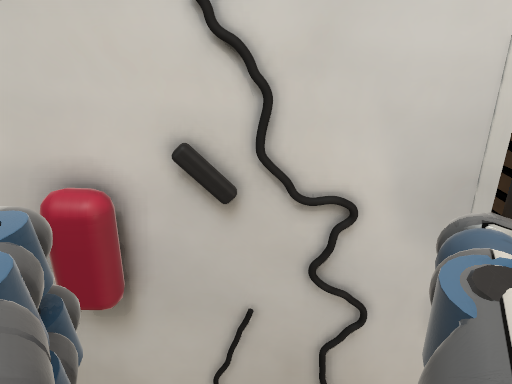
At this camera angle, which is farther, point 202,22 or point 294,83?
point 294,83

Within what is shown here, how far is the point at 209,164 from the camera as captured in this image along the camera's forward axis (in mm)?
438

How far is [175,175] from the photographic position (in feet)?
1.493

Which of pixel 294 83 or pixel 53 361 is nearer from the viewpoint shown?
pixel 53 361

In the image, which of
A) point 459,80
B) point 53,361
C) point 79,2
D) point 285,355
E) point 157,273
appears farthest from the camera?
point 285,355

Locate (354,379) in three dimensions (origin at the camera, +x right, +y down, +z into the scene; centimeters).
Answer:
(18.8, 35.9, 64.3)

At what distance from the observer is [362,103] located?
42.2 cm

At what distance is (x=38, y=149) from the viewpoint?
1.423 feet

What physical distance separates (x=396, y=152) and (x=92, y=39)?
15.71 inches

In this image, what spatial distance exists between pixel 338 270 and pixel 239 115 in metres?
0.288

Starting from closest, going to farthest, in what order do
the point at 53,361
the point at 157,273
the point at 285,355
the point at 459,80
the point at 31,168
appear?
1. the point at 53,361
2. the point at 459,80
3. the point at 31,168
4. the point at 157,273
5. the point at 285,355

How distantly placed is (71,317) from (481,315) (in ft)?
0.378

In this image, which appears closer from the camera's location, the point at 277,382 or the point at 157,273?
the point at 157,273

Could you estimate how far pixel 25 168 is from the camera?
444 mm

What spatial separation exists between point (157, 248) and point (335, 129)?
30.8 cm

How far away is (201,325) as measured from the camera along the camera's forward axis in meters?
0.572

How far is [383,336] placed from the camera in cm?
59.7

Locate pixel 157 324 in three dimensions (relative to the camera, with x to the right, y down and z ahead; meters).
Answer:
(-0.166, 0.224, 0.568)

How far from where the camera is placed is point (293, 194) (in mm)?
459

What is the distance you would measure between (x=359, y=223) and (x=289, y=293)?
16.3 centimetres

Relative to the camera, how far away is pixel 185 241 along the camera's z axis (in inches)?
19.68

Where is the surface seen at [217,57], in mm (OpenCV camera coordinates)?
(-45, -158, 394)

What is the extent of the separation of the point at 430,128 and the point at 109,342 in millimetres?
608
